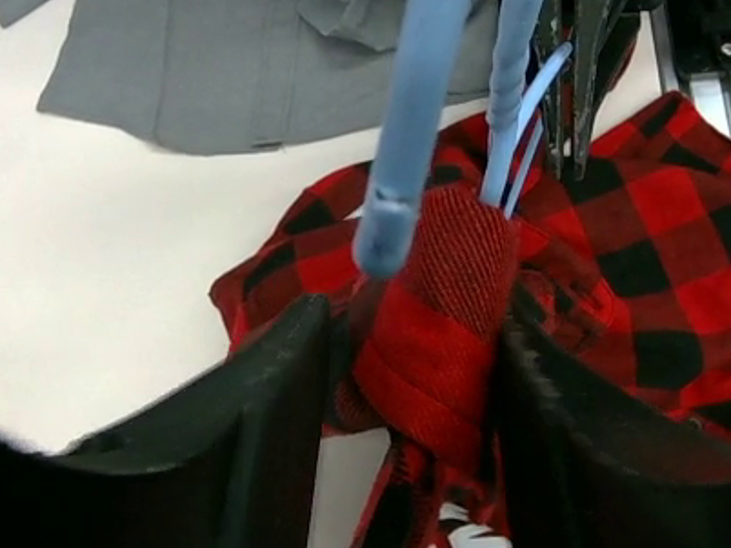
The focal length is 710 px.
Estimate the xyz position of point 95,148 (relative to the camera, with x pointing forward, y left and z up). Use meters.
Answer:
(0.608, 0.230, 0.107)

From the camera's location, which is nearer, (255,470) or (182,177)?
(255,470)

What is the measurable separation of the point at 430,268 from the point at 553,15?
0.424 ft

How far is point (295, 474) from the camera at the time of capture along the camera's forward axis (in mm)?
108

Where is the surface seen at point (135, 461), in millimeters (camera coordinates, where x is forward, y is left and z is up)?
(68, 21, -17)

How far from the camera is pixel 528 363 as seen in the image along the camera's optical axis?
0.104m

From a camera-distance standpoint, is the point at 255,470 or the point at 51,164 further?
the point at 51,164

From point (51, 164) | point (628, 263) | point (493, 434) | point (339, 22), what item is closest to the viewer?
point (493, 434)

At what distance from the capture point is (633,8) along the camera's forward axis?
249mm

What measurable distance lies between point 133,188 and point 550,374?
1.778ft

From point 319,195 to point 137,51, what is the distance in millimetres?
261

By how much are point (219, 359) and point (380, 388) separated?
16.65 inches

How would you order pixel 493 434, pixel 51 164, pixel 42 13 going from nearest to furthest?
pixel 493 434
pixel 51 164
pixel 42 13

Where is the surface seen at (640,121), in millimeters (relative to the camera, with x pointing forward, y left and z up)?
(507, -203, 112)

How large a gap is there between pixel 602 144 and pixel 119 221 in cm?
38.4

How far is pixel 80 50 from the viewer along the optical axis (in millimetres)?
639

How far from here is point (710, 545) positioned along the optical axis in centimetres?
4.4

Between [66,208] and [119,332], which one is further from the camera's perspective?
[66,208]

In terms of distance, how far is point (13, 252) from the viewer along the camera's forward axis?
0.596 m

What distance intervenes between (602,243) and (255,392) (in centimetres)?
43.0

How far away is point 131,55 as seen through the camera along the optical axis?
0.625 m

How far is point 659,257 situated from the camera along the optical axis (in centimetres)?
47.2

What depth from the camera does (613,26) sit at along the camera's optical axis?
247 millimetres
